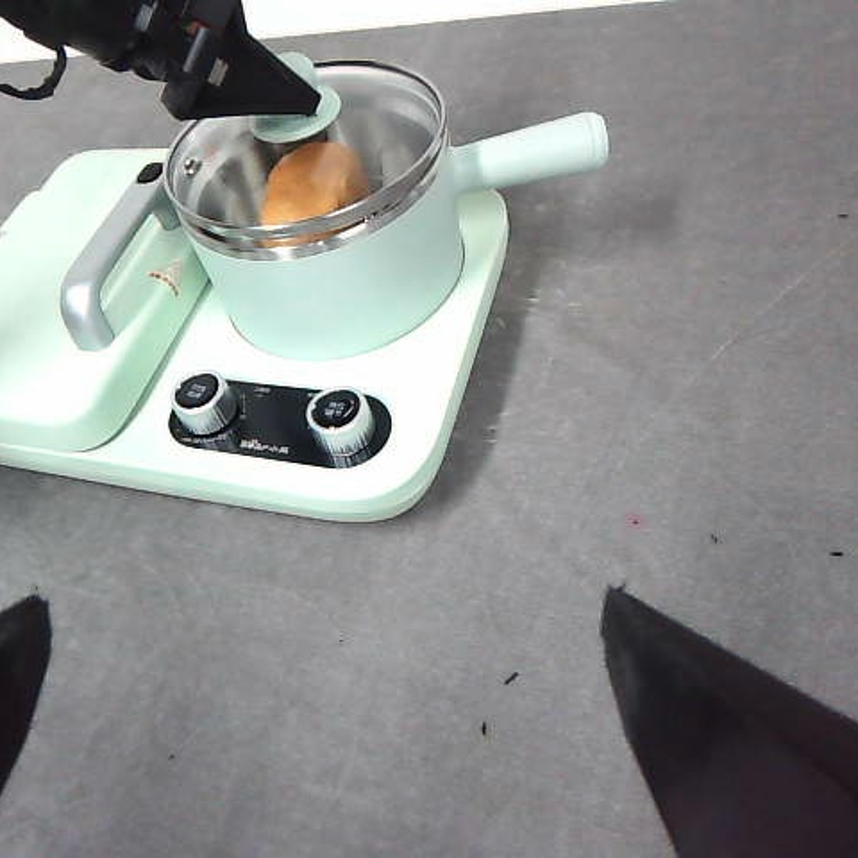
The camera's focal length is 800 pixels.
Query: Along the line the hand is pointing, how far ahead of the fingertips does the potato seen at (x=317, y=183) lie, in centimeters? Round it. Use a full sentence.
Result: The fingertips would draw even with the potato seen at (x=317, y=183) after a forward move of 35 centimeters.
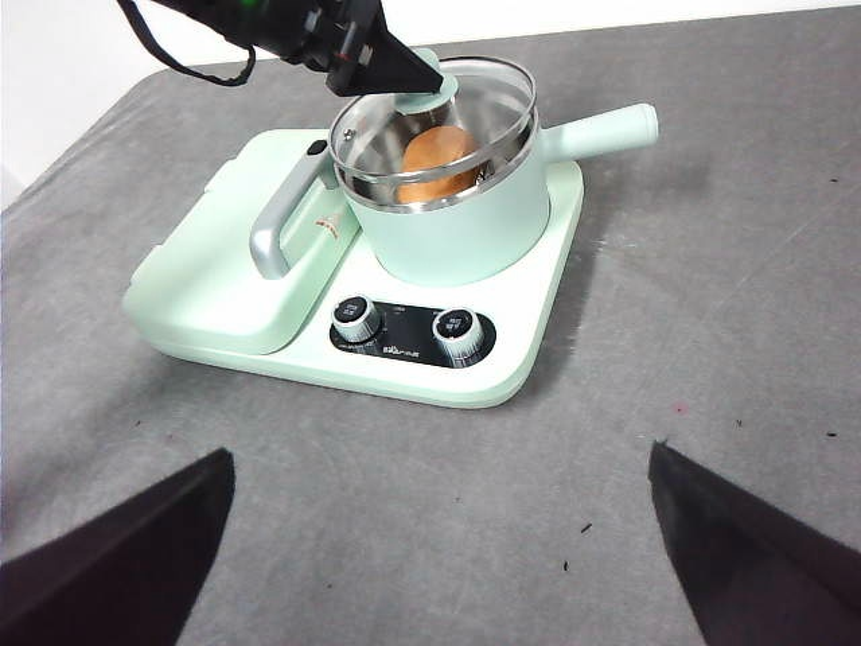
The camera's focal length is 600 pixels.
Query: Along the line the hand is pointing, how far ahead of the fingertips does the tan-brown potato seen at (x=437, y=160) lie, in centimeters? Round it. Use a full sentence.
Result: The fingertips would draw even with the tan-brown potato seen at (x=437, y=160) after a forward move of 34 centimeters.
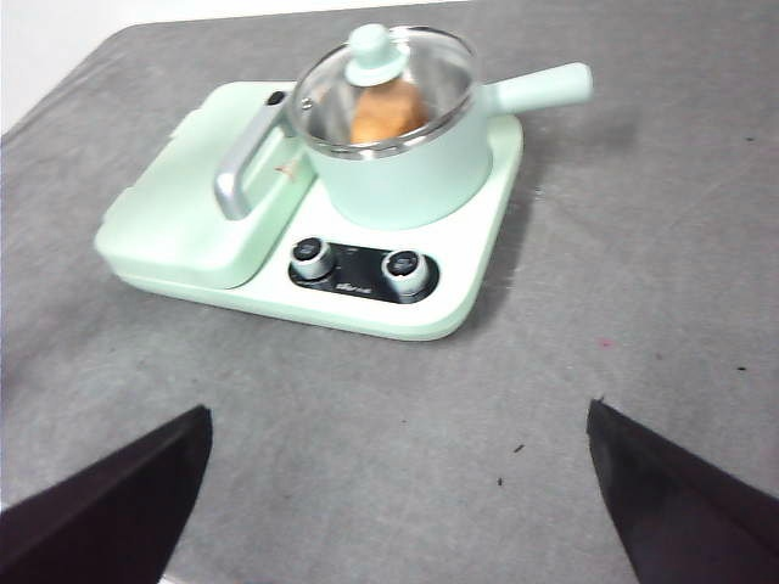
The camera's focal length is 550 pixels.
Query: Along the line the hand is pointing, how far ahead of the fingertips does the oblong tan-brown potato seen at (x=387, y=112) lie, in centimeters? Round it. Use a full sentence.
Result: The fingertips would draw even with the oblong tan-brown potato seen at (x=387, y=112) after a forward move of 35 centimeters.
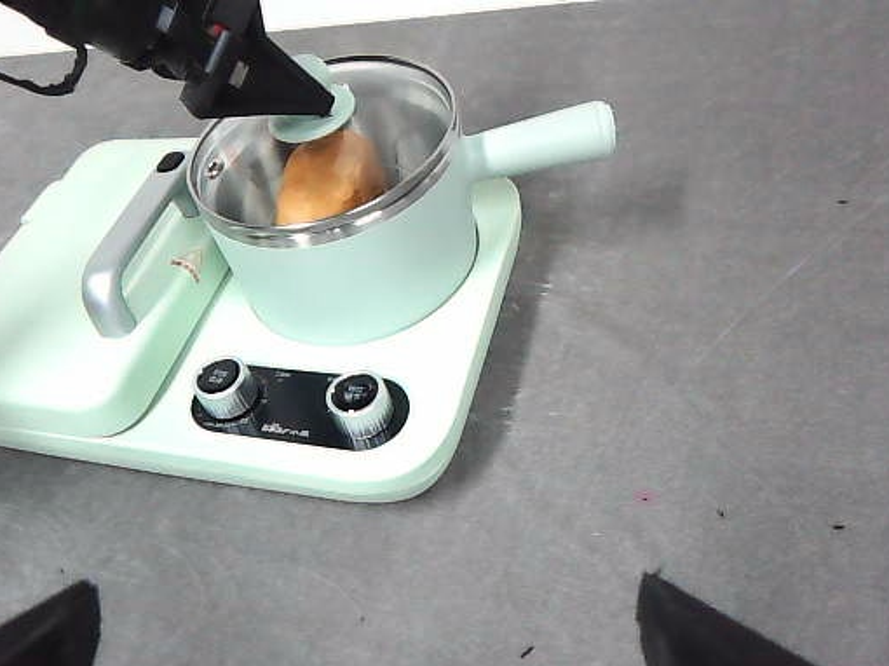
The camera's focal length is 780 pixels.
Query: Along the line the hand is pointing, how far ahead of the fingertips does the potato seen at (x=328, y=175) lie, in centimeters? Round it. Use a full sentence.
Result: The fingertips would draw even with the potato seen at (x=328, y=175) after a forward move of 35 centimeters.
